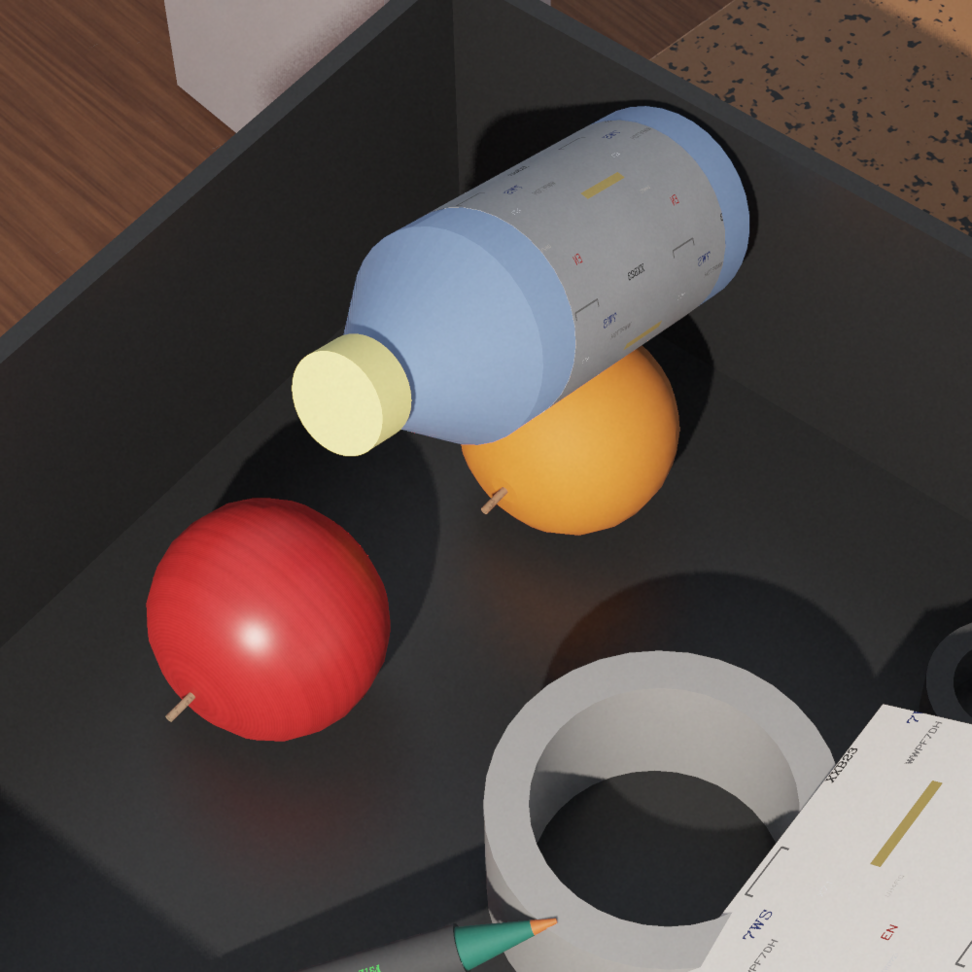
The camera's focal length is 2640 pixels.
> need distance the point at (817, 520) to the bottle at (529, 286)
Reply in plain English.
Somewhere around 18.1 cm.
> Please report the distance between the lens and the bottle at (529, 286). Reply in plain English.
71.8 cm, roughly.
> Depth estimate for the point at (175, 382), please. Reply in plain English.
Approximately 83.5 cm.
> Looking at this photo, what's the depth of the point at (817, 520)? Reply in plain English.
I'd say 85.6 cm.
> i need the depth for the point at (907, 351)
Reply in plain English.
The depth is 81.7 cm.
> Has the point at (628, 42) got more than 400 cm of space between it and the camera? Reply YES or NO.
NO
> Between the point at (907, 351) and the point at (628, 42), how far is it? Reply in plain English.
Best guess: 148.3 cm.
